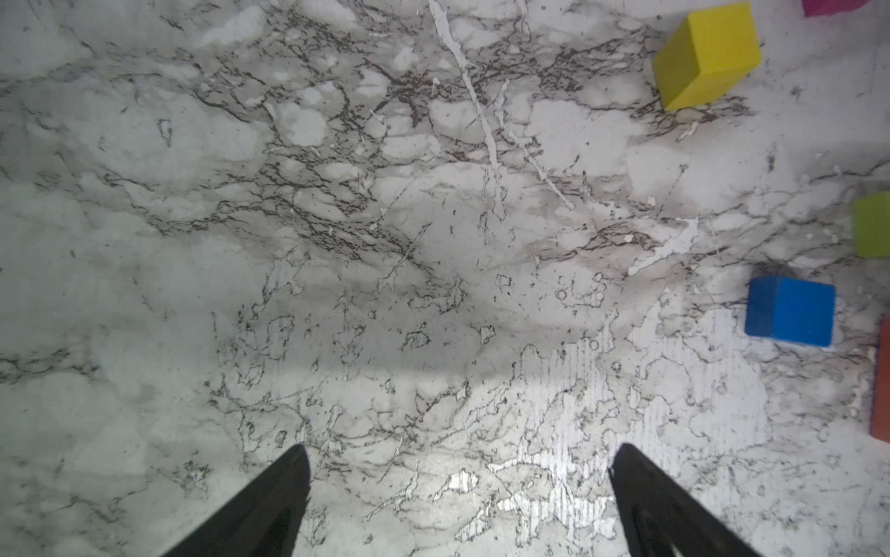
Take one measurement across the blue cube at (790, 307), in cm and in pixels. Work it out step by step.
Real size: about 2.9 cm
Edge pixels: (786, 340), (795, 279)
Size in pixels = sqrt((795 - 786)^2 + (340 - 279)^2) = 62 px
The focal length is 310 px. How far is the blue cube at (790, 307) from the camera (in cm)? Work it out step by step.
Depth = focal length * real size / size in pixels = 310 * 2.9 / 62 = 14.5 cm
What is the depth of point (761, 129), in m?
0.18
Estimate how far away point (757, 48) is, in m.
0.15
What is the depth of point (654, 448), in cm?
16.8
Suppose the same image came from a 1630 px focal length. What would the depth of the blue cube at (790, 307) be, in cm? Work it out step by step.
Depth = focal length * real size / size in pixels = 1630 * 2.9 / 62 = 76.2 cm
